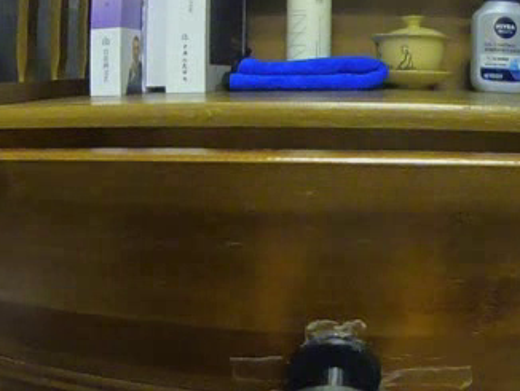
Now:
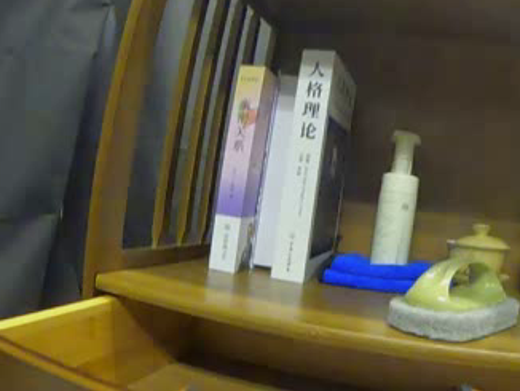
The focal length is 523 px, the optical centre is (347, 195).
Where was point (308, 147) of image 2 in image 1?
out of view
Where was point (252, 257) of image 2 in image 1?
[143, 78]
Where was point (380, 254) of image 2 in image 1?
[296, 53]
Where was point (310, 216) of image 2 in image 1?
[204, 15]
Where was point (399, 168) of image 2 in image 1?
out of view
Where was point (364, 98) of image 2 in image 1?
out of view
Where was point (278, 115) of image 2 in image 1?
out of view
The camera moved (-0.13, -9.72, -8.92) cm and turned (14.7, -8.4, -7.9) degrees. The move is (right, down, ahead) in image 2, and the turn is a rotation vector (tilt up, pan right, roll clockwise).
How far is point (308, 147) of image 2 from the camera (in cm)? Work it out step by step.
In image 1: out of view, so can't triangulate
Depth ≈ 53.8 cm
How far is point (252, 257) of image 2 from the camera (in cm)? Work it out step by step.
In image 1: (143, 78)
Lens distortion: too large to triangulate
Depth ≈ 57.5 cm
